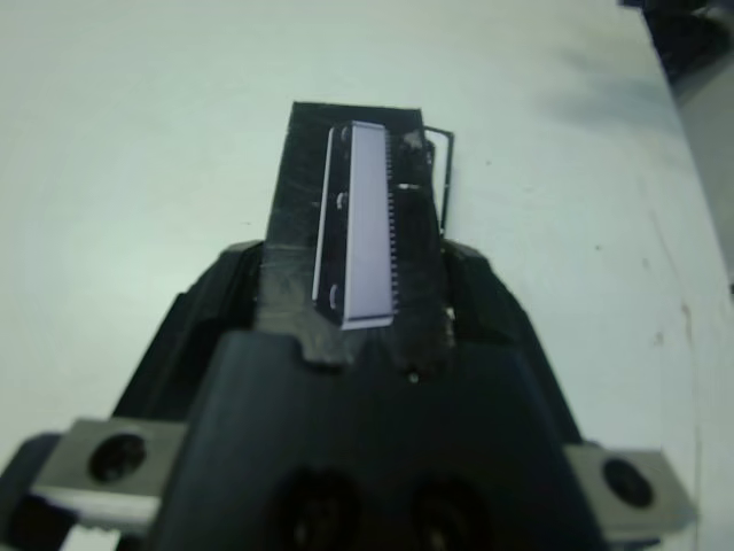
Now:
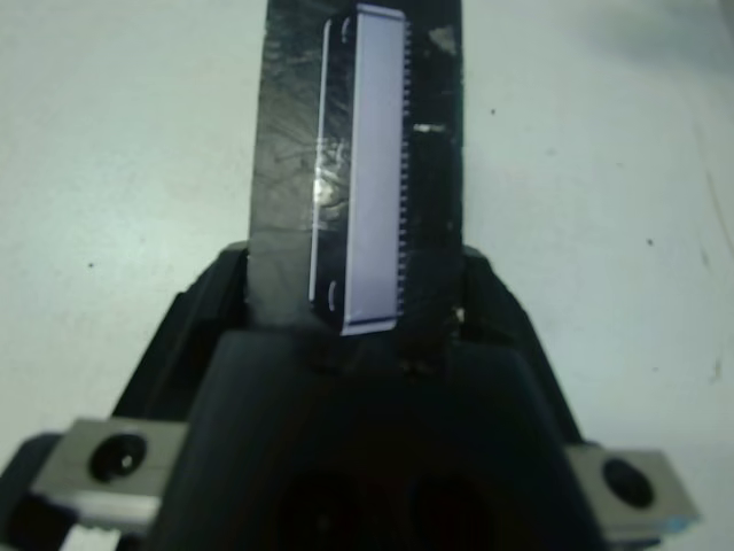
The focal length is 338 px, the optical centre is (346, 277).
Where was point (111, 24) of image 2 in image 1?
[273, 109]
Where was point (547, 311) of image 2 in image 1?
[517, 279]
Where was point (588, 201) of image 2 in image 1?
[549, 222]
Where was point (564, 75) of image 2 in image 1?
[537, 152]
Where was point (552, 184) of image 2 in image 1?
[524, 210]
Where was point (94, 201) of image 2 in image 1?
[260, 190]
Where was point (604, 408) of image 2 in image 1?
[556, 340]
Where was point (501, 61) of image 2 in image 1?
[494, 142]
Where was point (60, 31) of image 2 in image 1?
[246, 109]
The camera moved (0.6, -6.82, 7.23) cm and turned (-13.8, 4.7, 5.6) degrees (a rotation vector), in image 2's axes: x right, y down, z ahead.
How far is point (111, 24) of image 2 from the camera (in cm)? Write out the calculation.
Match in image 1: (273, 109)
Lens distortion: small
Without the rotation = (273, 109) rotated by (13.8, -4.7, -5.6) degrees = (204, -4)
Disparity in x = 204 - 111 = 93 px
Pixels from centre = 204 - 346 = -142 px
Depth = (focal length * move right - pixels from centre * move ahead) / disparity = (338 * 0.6 - (-142) * 7.23) / 93 = (202.8 - (-1026.66)) / 93 = 1229.46 / 93 = 13.2 cm
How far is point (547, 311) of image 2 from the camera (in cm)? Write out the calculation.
Match in image 1: (517, 279)
Lens distortion: small
Without the rotation = (517, 279) rotated by (13.8, -4.7, -5.6) degrees = (484, 182)
Disparity in y = 182 - 311 = -129 px
Pixels from centre = 182 - 277 = -95 px
Depth = (focal length * move down - pixels from centre * move ahead) / disparity = (338 * (-6.82) - (-95) * 7.23) / (-129) = (-2305.16 - (-686.85)) / (-129) = -1618.31 / (-129) = 12.5 cm
